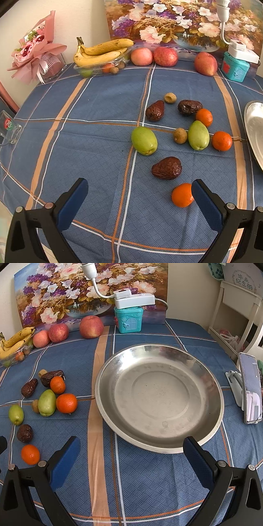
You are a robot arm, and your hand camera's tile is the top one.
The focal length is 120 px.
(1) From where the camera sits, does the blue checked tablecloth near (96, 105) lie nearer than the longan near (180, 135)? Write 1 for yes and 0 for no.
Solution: 0
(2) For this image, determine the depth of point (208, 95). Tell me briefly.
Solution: Point (208, 95) has a depth from the camera of 9.6 inches.
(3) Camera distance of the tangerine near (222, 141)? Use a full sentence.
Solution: From where the picture was taken, the tangerine near (222, 141) is about 6.3 inches away.
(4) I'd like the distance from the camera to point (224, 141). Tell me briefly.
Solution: The range from the camera to point (224, 141) is 6.2 inches.
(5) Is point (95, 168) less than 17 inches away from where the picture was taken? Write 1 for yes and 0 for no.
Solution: 1
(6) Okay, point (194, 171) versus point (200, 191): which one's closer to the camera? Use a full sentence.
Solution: Of point (194, 171) and point (200, 191), the camera is closer to point (200, 191).
